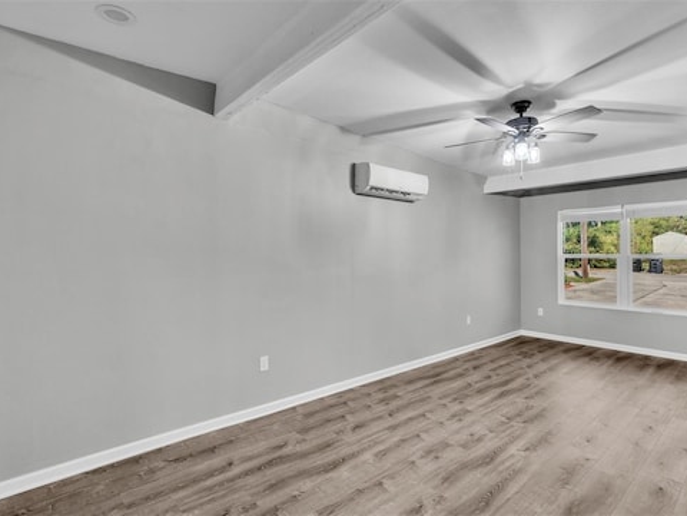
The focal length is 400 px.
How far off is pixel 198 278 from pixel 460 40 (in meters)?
2.26

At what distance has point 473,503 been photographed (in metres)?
2.06

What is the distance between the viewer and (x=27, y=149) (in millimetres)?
2226

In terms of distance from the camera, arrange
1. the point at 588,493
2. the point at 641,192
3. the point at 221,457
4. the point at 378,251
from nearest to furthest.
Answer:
the point at 588,493 → the point at 221,457 → the point at 378,251 → the point at 641,192

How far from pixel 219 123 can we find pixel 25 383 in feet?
6.57

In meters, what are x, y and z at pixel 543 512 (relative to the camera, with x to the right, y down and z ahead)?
(1.01, 1.29, 1.98)

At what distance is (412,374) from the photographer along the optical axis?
423cm

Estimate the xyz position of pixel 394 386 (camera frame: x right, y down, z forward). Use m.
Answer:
(0.50, 1.25, 3.86)

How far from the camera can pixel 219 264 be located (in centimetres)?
294

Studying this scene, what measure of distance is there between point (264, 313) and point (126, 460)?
1.29 meters

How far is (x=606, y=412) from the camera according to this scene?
126 inches

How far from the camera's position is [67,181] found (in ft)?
7.69

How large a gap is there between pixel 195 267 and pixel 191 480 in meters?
1.33

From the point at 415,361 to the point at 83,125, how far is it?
12.2ft

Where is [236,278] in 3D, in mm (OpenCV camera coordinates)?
(-808, 158, 3032)

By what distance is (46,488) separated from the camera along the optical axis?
223 centimetres

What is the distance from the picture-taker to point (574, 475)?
2297 mm

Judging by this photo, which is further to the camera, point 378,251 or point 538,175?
point 538,175

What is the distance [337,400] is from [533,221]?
438 cm

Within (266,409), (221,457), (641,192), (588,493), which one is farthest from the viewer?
(641,192)

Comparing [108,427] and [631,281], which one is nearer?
[108,427]

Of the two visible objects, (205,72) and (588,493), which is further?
(205,72)

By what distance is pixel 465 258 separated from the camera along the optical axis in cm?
519
